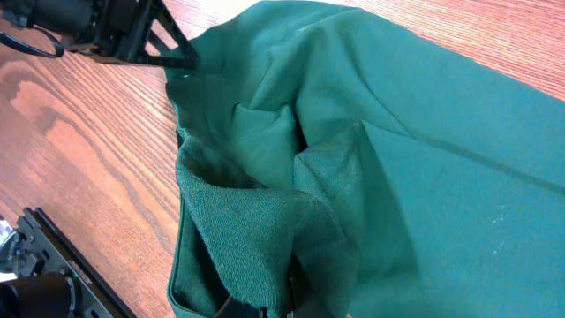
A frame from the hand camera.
| sensor-to-spot at pixel column 160, row 193 distance | 33.8 centimeters |
| sensor-to-spot at pixel column 151, row 101 distance | 36.6 centimeters |
| sensor-to-spot at pixel column 534, row 71 distance | 22.8 centimeters |
| sensor-to-spot at pixel column 433, row 231 distance | 22.5 centimeters |
| sensor-to-spot at pixel column 472, row 36 distance | 24.8 centimeters |
| sensor-to-spot at pixel column 533, row 126 distance | 20.8 centimeters |
